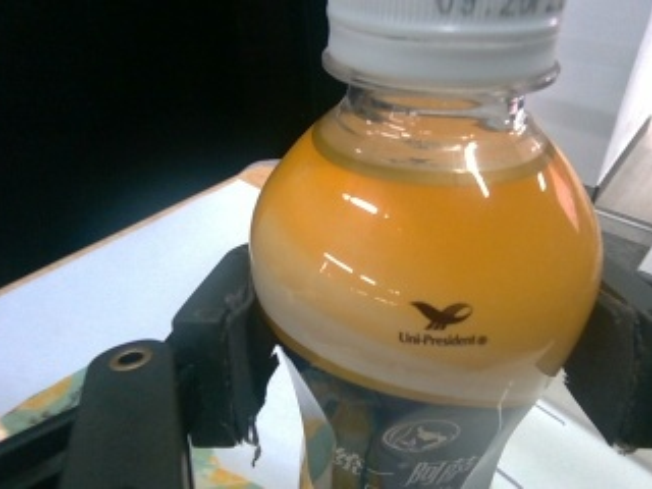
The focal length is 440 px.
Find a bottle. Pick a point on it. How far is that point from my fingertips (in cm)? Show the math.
Where the fingertips would meet: at (406, 269), depth ~ 11.2 cm
Bottle: at (424, 265), depth ~ 6.0 cm
Forward = object depth - fingertip depth = 6.0 - 11.2 = -5.2 cm
Right of the fingertips ~ -0.2 cm
Down from the fingertips ~ -0.4 cm
Distance = sqrt(forward**2 + right**2 + down**2) = sqrt((-5.2)**2 + (-0.2)**2 + (-0.4)**2) = 5.2 cm
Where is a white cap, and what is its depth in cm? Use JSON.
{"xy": [445, 35], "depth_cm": 5.4}
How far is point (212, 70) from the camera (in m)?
1.215
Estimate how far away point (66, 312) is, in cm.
38.0
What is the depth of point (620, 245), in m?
1.403
